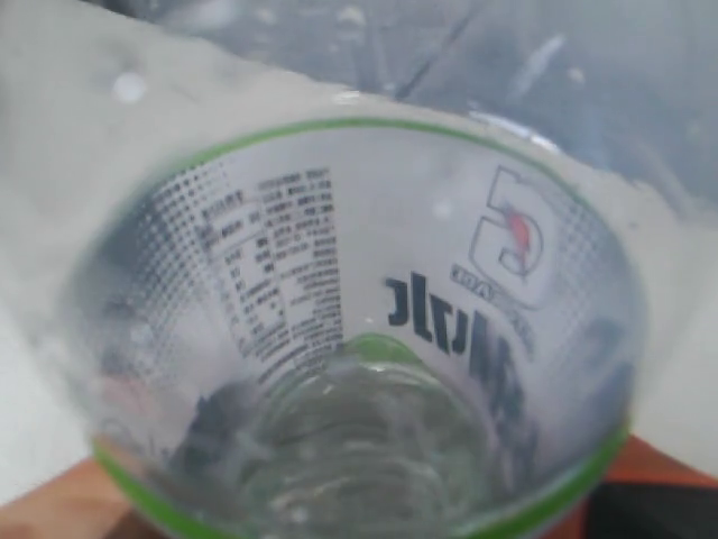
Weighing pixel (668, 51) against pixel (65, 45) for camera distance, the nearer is pixel (668, 51).
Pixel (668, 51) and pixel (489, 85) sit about 88 mm from each other.
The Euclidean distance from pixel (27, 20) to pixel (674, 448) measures 410 mm.
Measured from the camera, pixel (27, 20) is 349 mm away.
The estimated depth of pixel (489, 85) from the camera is 315 mm.
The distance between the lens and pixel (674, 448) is 189 mm.
